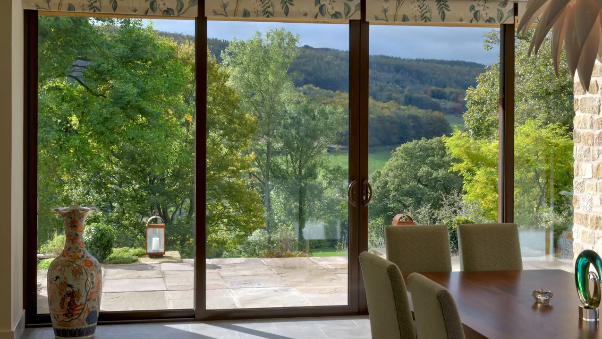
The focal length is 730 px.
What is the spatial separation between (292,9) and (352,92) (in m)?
0.83

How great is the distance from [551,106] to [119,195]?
144 inches

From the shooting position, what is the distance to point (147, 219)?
18.6ft

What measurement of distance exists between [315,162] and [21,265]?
2.38m

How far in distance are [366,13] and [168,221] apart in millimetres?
2260

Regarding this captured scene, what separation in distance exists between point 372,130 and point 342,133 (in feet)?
0.83

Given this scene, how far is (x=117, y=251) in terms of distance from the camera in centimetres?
564

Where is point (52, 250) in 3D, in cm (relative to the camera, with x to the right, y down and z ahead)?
(-190, 62, 557)

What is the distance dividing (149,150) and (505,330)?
11.6 ft

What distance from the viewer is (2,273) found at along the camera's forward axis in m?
4.92

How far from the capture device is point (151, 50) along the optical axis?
5632 mm

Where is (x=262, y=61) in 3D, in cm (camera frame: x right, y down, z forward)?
(-31, -87, 585)

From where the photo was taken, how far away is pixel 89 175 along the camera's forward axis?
5.55 meters

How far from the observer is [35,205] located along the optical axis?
5.52 meters

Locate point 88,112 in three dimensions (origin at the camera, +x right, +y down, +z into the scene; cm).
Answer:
(-162, -43, 554)

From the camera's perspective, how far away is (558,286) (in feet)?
12.2

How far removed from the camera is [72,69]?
5.51 meters

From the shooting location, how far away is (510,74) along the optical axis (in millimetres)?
6077
